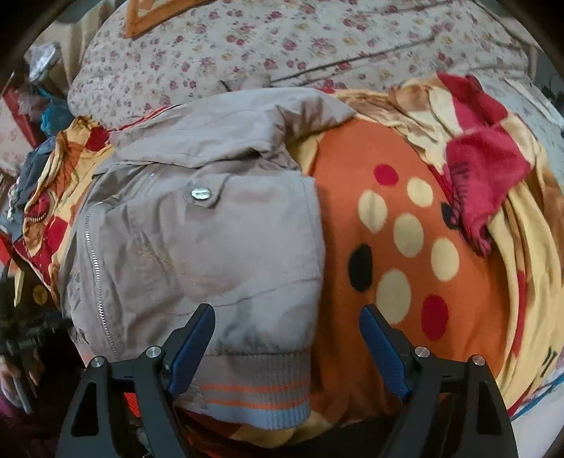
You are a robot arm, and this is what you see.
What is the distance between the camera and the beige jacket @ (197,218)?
17 cm

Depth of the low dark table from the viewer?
I don't see the low dark table anywhere in the frame.

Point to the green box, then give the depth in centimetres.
I'd need a view that shows the green box, and this one doesn't.

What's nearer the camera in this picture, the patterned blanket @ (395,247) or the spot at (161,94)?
the patterned blanket @ (395,247)

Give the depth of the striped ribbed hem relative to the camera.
11 cm

